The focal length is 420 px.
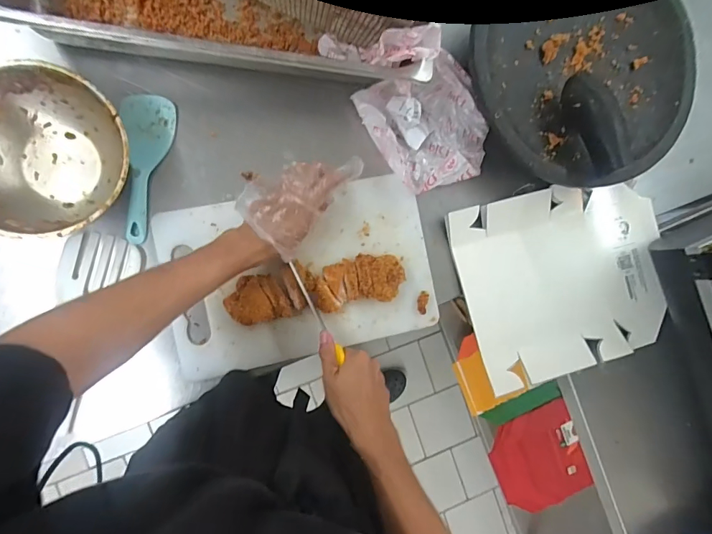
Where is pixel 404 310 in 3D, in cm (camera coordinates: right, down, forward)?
(7.1, 6.4, 62.2)

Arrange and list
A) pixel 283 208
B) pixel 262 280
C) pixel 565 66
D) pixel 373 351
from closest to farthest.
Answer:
pixel 283 208 → pixel 262 280 → pixel 565 66 → pixel 373 351

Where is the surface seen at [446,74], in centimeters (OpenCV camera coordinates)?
(12.7, -27.2, 59.9)

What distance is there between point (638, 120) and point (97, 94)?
2.402 feet

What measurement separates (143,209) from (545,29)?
2.047 ft

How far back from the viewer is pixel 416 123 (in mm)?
624

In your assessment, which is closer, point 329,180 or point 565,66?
point 329,180

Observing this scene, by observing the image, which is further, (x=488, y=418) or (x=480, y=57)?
(x=488, y=418)

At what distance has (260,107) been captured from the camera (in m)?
0.586

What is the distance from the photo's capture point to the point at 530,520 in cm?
131.6

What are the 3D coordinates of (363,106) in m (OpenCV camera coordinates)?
(0.011, -0.225, 0.596)

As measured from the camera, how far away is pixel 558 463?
1259 mm

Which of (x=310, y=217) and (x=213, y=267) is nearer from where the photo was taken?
(x=213, y=267)

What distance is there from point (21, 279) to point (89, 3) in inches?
14.15

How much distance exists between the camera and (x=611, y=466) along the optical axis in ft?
2.219

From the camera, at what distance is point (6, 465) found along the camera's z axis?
221 mm

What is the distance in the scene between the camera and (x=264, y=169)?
1.967 feet

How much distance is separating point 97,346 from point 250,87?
1.282 feet

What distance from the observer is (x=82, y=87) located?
1.600 ft

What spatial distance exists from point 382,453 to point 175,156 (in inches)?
18.06

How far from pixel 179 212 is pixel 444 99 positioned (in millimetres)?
410

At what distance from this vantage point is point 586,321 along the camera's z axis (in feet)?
2.166

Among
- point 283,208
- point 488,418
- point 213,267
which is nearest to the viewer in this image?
point 213,267
